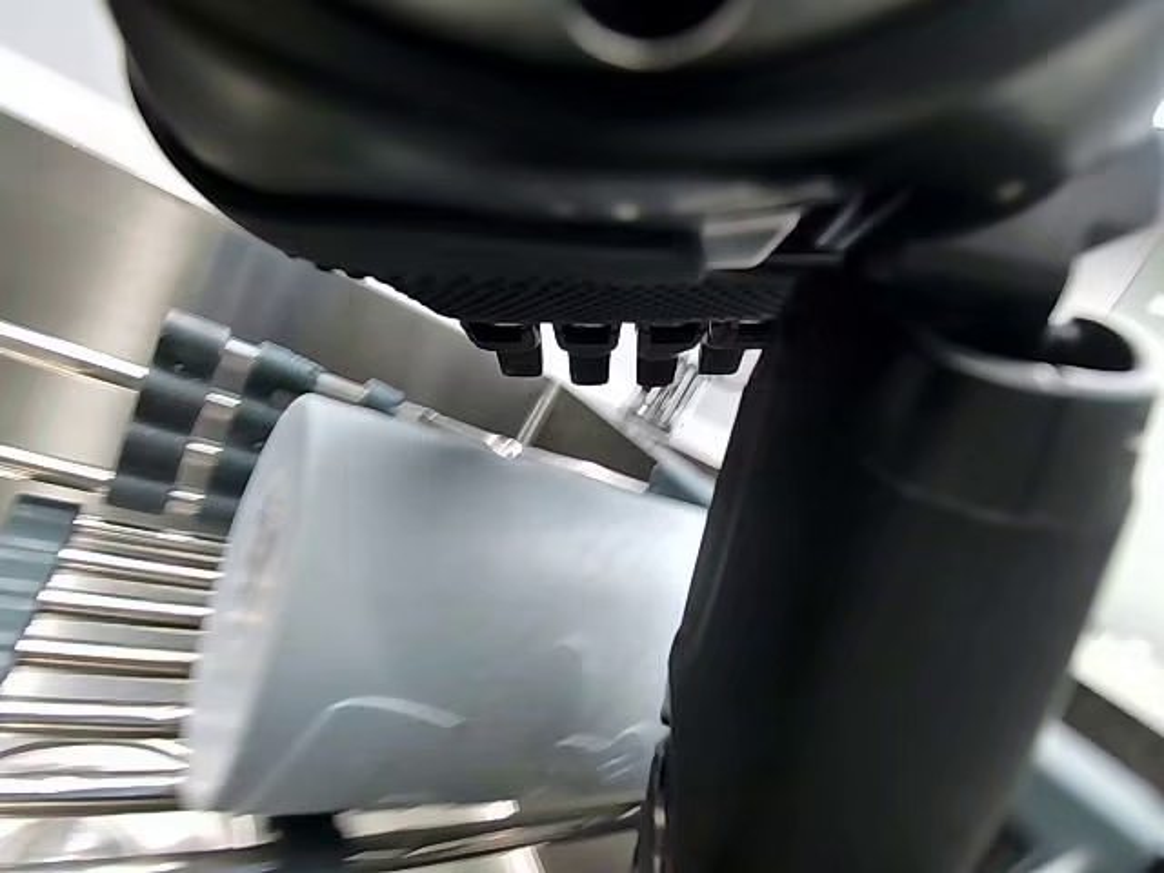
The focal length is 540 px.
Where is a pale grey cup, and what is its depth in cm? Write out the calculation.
Pixel: (439, 621)
Edge pixels: (398, 805), (492, 454)
Apparent size = √((492 - 398)² + (805 - 454)²) = 363 px
Actual size ≈ 8.0 cm
Distance from the camera = focal length × actual size / apparent size = 540 × 8.0 / 363 = 11.9 cm
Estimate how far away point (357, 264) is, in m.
0.063
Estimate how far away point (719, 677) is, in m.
0.069
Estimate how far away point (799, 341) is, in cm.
6.1
